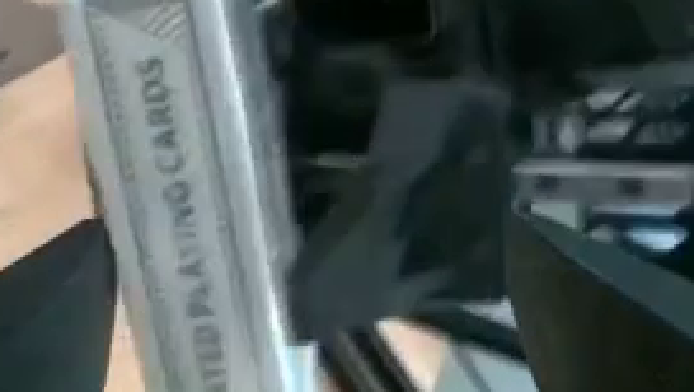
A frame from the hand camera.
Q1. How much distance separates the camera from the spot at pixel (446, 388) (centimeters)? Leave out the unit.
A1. 81.0

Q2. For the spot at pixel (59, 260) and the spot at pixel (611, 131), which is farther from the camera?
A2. spot at pixel (611, 131)

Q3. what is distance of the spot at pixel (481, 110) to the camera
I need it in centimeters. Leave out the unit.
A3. 20.8

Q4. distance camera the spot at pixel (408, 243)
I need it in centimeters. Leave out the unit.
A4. 20.1

